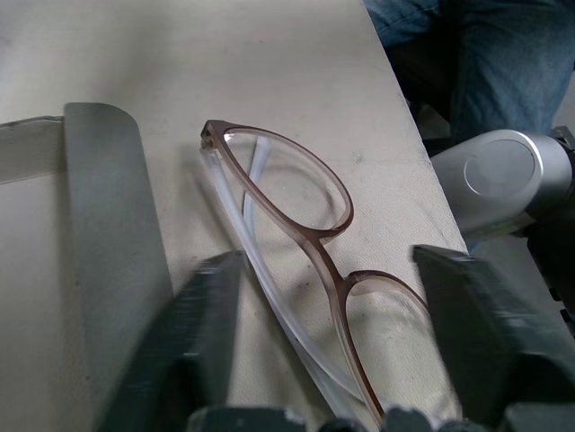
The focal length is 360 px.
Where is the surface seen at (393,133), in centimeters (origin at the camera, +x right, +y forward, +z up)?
(4.7, 15.6, 3.7)

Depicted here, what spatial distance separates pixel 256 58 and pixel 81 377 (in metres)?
0.144

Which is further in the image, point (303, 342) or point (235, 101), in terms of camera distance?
point (235, 101)

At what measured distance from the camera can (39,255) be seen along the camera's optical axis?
108 millimetres

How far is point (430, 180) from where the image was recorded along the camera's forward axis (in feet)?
0.484

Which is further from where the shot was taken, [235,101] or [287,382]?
[235,101]

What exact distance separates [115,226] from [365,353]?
8.7cm

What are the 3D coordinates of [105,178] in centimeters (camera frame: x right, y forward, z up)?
(-5.6, 10.9, 1.2)

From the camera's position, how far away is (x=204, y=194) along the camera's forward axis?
0.132 m

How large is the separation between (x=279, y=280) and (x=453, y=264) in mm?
58

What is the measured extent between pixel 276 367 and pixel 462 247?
84 millimetres

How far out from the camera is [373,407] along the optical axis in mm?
105

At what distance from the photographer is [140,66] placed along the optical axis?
0.511ft

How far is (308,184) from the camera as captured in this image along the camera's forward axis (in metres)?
0.139

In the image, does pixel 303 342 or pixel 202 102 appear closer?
pixel 303 342

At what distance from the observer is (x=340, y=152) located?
14.9 cm

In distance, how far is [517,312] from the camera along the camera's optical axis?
6.6cm
